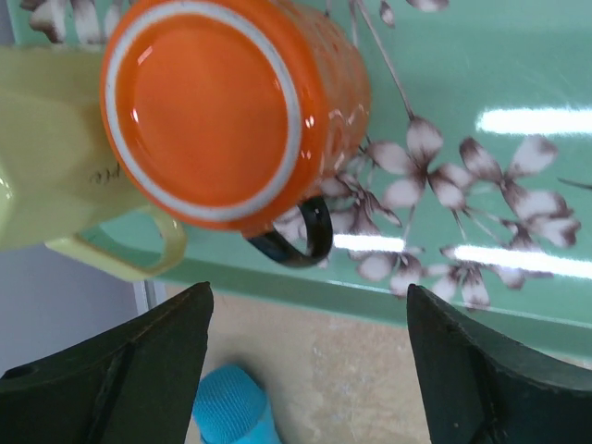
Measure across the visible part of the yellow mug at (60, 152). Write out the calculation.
Real size ≈ 8.3 cm
Opposite edges: (60, 48), (60, 252)
Size in pixels = 252 − 48 = 204 px
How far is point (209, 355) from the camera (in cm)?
28.8
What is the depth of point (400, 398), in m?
0.265
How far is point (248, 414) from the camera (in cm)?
25.3
